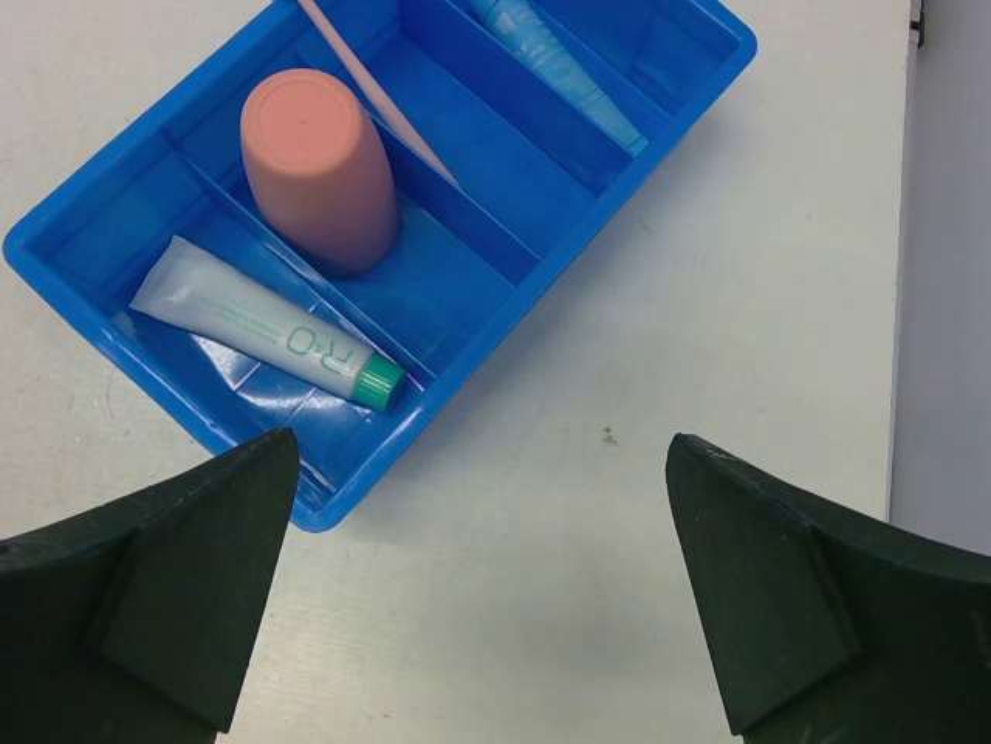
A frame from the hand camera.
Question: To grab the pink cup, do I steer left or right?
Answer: left

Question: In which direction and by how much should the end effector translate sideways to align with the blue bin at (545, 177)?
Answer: 3.7 cm to the right

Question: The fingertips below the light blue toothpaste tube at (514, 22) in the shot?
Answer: yes

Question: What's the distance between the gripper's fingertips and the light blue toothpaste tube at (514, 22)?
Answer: 32.4 cm

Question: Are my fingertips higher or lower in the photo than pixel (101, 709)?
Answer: higher

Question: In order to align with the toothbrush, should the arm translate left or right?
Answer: left

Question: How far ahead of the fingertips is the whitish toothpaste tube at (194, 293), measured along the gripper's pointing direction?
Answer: 16.7 cm

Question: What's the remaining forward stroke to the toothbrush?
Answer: 24.0 cm

